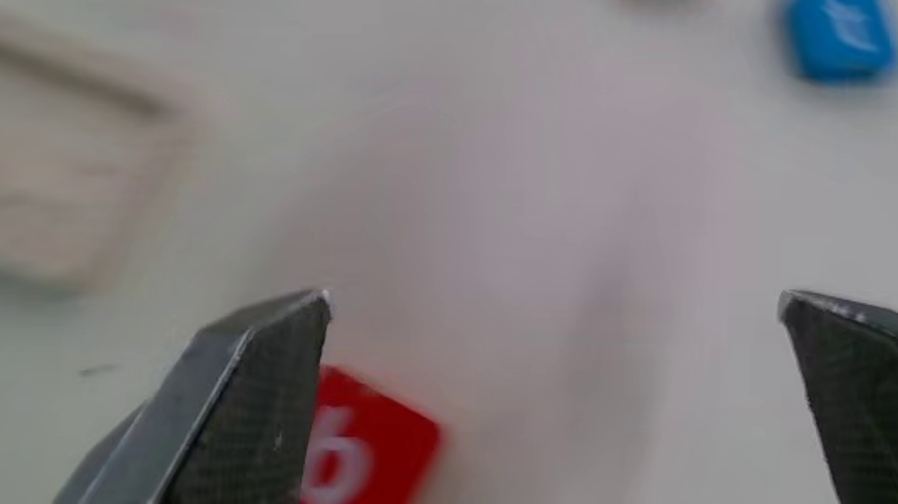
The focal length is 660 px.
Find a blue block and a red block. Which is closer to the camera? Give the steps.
Blue block: pixel (843, 37), depth: about 19.5 cm
Red block: pixel (371, 454), depth: about 13.8 cm
Depths: 13.8 < 19.5
Closer to the camera: red block
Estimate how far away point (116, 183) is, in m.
0.17
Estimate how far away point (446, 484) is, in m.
0.15
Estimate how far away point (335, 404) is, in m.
0.14
